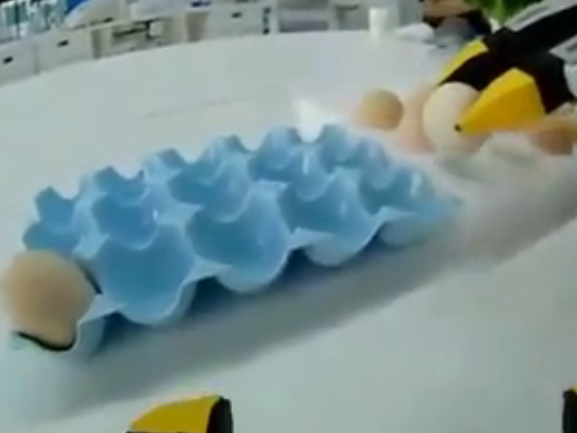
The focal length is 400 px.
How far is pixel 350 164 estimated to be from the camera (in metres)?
0.263

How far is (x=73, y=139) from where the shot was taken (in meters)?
0.404

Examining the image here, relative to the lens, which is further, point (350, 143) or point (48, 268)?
point (350, 143)

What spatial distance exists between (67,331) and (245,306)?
86mm

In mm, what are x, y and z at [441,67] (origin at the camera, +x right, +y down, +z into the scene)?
(275, -281, 673)

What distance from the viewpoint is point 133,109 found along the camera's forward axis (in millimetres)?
481

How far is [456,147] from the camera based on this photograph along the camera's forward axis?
0.207 metres

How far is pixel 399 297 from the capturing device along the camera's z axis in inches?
7.34

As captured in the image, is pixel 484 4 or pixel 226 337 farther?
pixel 484 4

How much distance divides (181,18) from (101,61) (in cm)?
207.0

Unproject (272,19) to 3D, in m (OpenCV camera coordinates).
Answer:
(-0.172, -1.361, 2.586)

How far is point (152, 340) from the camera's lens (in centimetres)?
17.2

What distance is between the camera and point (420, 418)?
0.131 metres

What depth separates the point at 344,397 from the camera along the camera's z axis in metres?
0.142

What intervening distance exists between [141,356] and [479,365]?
5.78 inches

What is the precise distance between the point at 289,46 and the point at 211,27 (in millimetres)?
1976

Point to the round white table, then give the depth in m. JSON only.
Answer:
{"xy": [393, 335], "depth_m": 0.167}

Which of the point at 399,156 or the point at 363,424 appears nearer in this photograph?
the point at 363,424
